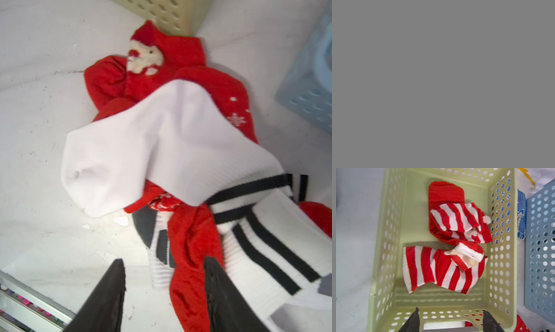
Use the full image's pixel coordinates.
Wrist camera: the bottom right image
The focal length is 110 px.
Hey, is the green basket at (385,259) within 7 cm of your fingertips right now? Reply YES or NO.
NO.

